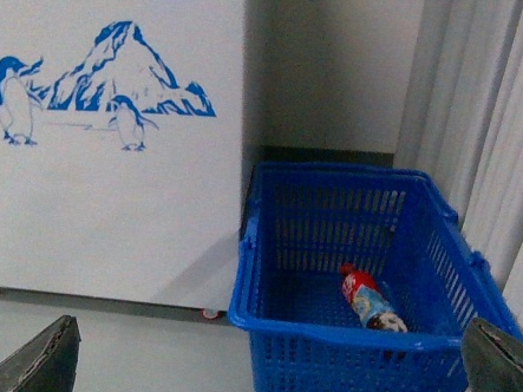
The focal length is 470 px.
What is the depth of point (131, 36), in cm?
60.6
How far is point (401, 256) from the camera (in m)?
0.904
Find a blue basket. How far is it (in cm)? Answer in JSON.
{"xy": [345, 384], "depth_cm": 62.0}
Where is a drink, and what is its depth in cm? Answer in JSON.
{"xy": [371, 301], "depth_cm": 81.9}
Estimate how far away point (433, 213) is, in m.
0.767
